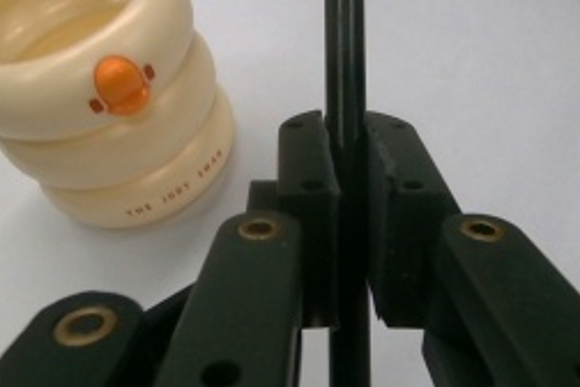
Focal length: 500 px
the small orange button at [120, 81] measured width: 2 centimeters
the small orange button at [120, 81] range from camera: 18 centimeters
